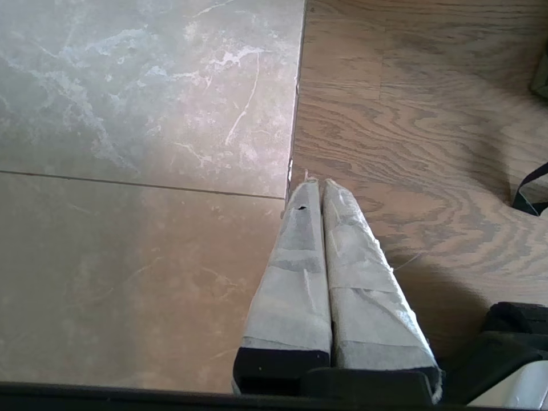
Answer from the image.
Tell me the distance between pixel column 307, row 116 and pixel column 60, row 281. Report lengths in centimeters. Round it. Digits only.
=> 46
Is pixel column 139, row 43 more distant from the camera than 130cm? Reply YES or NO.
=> NO
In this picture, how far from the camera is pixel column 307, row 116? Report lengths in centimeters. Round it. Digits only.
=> 56
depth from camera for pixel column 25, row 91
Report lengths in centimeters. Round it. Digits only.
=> 57
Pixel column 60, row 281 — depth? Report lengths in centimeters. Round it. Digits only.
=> 57
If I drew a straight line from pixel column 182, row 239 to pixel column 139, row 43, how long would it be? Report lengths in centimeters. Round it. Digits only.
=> 31
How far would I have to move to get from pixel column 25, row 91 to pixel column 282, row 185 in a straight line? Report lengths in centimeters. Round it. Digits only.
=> 42
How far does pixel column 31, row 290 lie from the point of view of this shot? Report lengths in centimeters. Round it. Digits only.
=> 58
